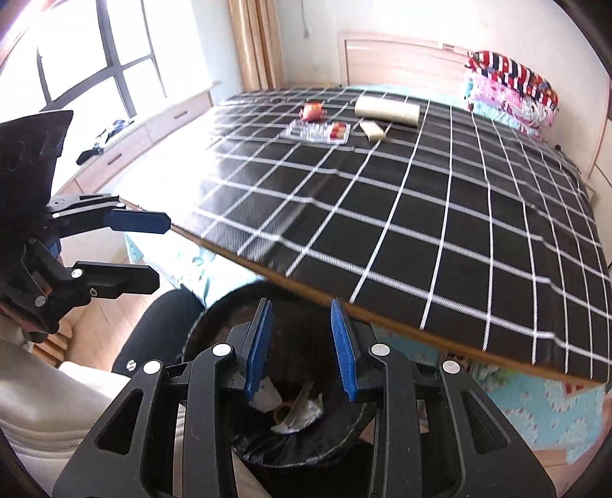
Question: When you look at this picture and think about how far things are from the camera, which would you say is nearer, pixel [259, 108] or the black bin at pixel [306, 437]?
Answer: Of the two, pixel [259, 108] and the black bin at pixel [306, 437], the one nearest the camera is the black bin at pixel [306, 437].

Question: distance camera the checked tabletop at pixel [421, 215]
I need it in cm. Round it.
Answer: The range from the camera to the checked tabletop at pixel [421, 215] is 18 centimeters.

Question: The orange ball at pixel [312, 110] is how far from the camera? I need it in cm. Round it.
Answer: Relative to the camera, the orange ball at pixel [312, 110] sits at a depth of 32 centimeters.

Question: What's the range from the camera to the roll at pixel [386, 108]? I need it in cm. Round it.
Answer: The roll at pixel [386, 108] sits 29 centimeters from the camera.

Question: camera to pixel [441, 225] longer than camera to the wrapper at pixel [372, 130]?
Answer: No

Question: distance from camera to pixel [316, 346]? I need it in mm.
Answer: The camera sees pixel [316, 346] at a depth of 313 millimeters.

